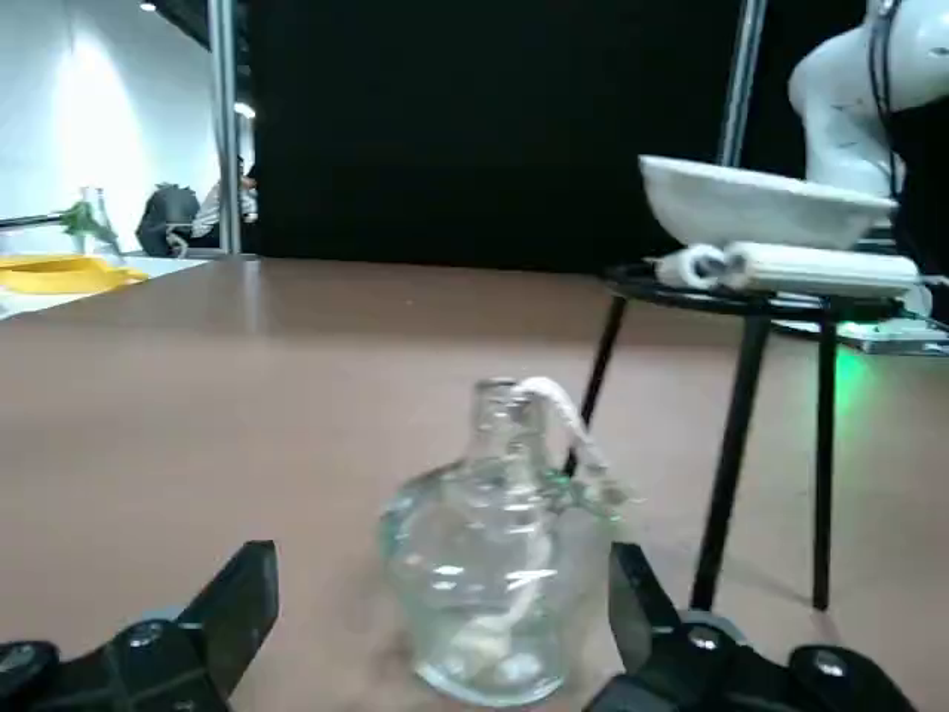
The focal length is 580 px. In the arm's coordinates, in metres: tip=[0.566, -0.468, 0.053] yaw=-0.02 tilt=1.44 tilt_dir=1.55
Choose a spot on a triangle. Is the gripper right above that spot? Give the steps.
Triangle: pixel (786, 266)
Going straight down, the gripper lands at: (441, 711)
Offset right in the picture ≈ 0.078 m
Offset up in the picture ≈ 0.000 m
Picture right, in the arm's axes = (cos(yaw), sin(yaw)) = (cos(-0.02), sin(-0.02)) = (1.000, -0.020)
Picture up, in the arm's axes = (-sin(yaw), cos(yaw)) = (0.020, 1.000)
Move = offset right × picture right + offset up × picture up = 0.078 × (1.000, -0.020) + 0.000 × (0.020, 1.000) = (0.078, -0.002) m
Goal = tip + move = (0.566, -0.468) + (0.078, -0.002) = (0.644, -0.470) m
Length of the move = √(0.078² + (-0.002)²) = 0.078 m
Lined up (within 0.02 m)? 0.078 ≥ 0.02, so no
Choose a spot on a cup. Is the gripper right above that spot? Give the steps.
Cup: pixel (756, 200)
Going straight down, the gripper lands at: (441, 711)
Offset right in the picture ≈ 0.069 m
Offset up in the picture ≈ -0.001 m
Picture right, in the arm's axes = (cos(yaw), sin(yaw)) = (cos(-0.02), sin(-0.02)) = (1.000, -0.020)
Picture up, in the arm's axes = (-sin(yaw), cos(yaw)) = (0.020, 1.000)
Move = offset right × picture right + offset up × picture up = 0.069 × (1.000, -0.020) + (-0.001) × (0.020, 1.000) = (0.069, -0.002) m
Goal = tip + move = (0.566, -0.468) + (0.069, -0.002) = (0.635, -0.470) m
Length of the move = √(0.069² + (-0.002)²) = 0.069 m
Lined up (within 0.02 m)? 0.069 ≥ 0.02, so no
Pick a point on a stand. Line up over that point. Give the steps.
Stand: pixel (737, 389)
Going straight down, the gripper lands at: (441, 711)
Offset right in the picture ≈ 0.077 m
Offset up in the picture ≈ 0.012 m
Picture right, in the arm's axes = (cos(yaw), sin(yaw)) = (cos(-0.02), sin(-0.02)) = (1.000, -0.020)
Picture up, in the arm's axes = (-sin(yaw), cos(yaw)) = (0.020, 1.000)
Move = offset right × picture right + offset up × picture up = 0.077 × (1.000, -0.020) + 0.012 × (0.020, 1.000) = (0.077, 0.010) m
Goal = tip + move = (0.566, -0.468) + (0.077, 0.010) = (0.643, -0.458) m
Length of the move = √(0.077² + 0.010²) = 0.078 m
Lined up already (within 0.02 m)? 0.078 ≥ 0.02, so no
